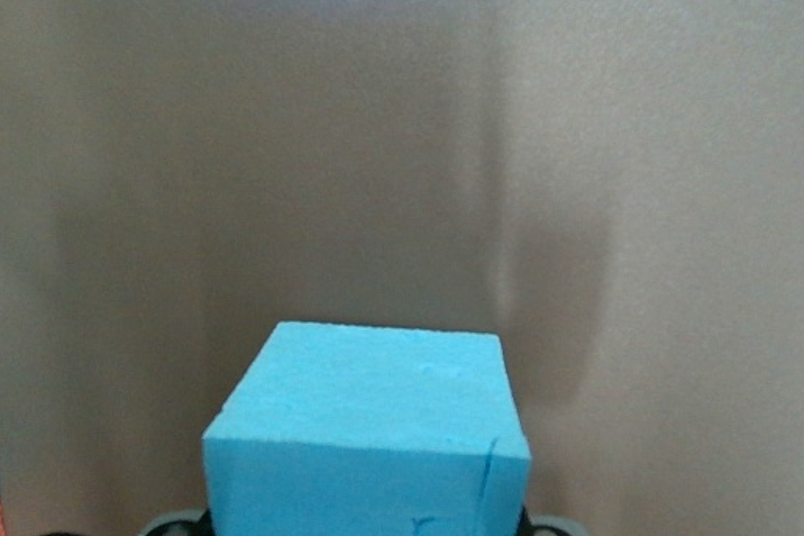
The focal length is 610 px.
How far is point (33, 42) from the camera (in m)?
0.150
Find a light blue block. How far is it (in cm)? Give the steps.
Location: (367, 450)
Endpoints: (208, 482), (525, 482)
Apparent size = 525 - 208 = 317 px
True size: about 5.8 cm
Distance = focal length * true size / apparent size = 610 * 5.8 / 317 = 11.2 cm
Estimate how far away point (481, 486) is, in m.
0.110
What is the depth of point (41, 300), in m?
0.169
